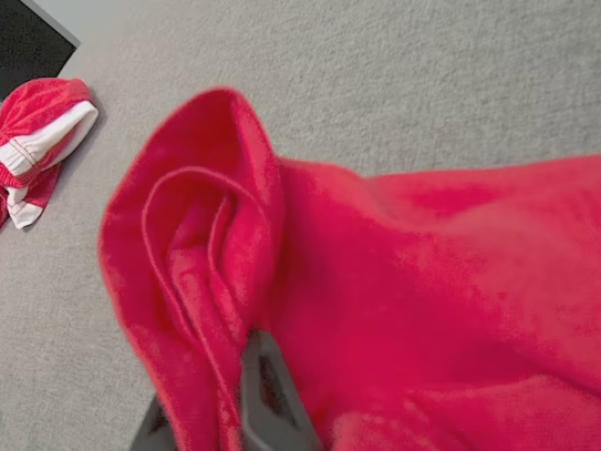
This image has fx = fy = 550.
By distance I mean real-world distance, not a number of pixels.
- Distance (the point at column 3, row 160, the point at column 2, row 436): 17.1 cm.
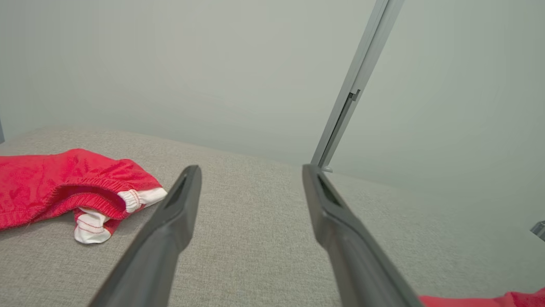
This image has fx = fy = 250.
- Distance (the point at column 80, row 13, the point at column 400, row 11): 79.4 cm.
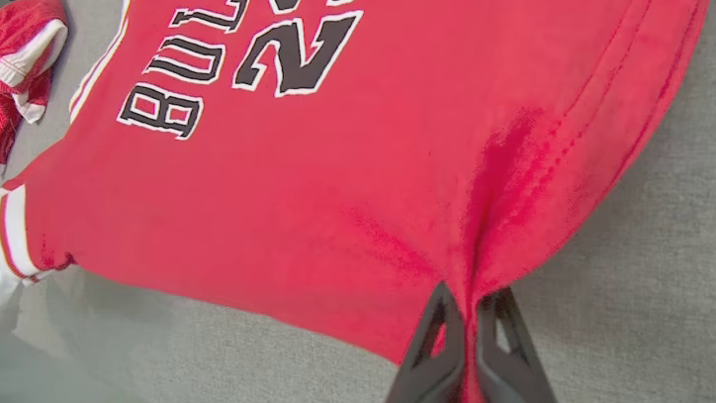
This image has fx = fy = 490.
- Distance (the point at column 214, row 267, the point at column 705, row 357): 19.2 cm.
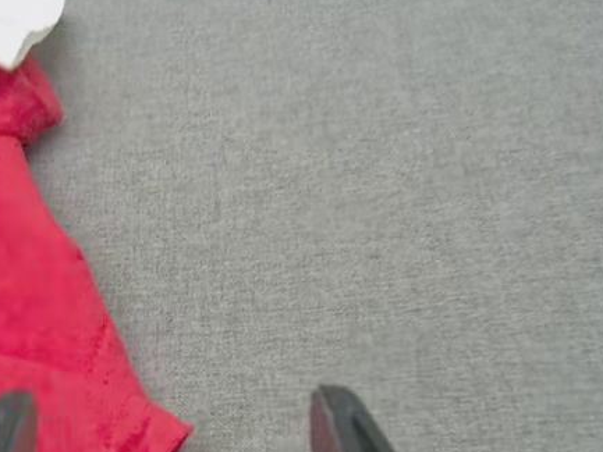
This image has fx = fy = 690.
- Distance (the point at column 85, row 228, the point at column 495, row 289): 11.9 cm.
